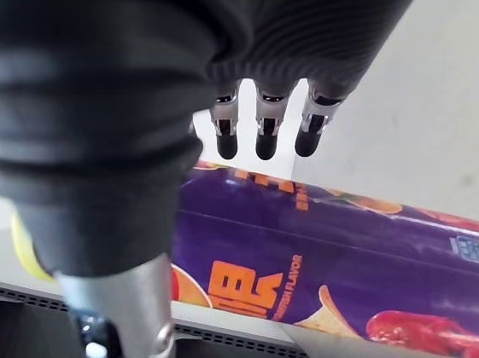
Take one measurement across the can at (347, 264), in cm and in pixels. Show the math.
Real size ~ 5.6 cm
Endpoints: (333, 332), (362, 196)
Size in pixels = sqrt((362 - 333)**2 + (332 - 196)**2) = 139 px
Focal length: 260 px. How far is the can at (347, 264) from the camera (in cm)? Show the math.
Distance from the camera = focal length * real size / size in pixels = 260 * 5.6 / 139 = 10.5 cm
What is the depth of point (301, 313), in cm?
10.4
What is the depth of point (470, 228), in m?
0.10
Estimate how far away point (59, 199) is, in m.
0.05
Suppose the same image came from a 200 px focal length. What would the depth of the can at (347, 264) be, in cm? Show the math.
Distance from the camera = focal length * real size / size in pixels = 200 * 5.6 / 139 = 8.1 cm
